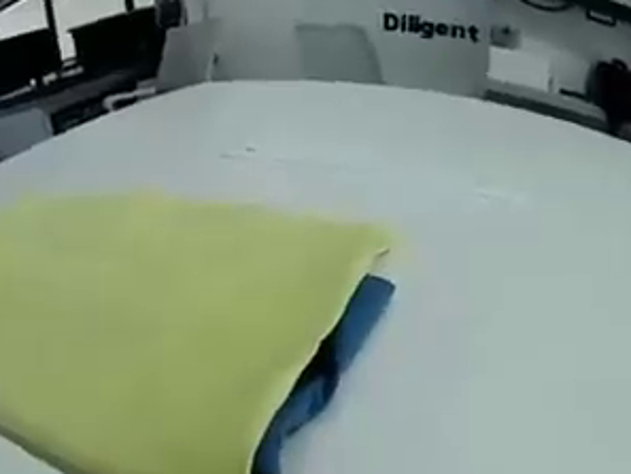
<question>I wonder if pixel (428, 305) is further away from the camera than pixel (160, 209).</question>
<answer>No.</answer>
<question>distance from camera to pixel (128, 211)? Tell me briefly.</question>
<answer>In this image, the depth of pixel (128, 211) is roughly 332 millimetres.</answer>
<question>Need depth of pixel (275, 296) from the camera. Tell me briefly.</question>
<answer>In camera coordinates, pixel (275, 296) has a depth of 220 millimetres.</answer>
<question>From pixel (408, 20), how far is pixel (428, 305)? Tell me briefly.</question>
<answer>The Euclidean distance from pixel (408, 20) to pixel (428, 305) measures 2502 millimetres.</answer>
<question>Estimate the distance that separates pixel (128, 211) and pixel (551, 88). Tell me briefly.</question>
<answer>Pixel (128, 211) and pixel (551, 88) sit about 1928 millimetres from each other.</answer>
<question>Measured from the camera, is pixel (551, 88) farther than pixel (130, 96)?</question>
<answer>No.</answer>
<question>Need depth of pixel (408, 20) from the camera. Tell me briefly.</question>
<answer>The estimated depth of pixel (408, 20) from the camera is 2315 millimetres.</answer>
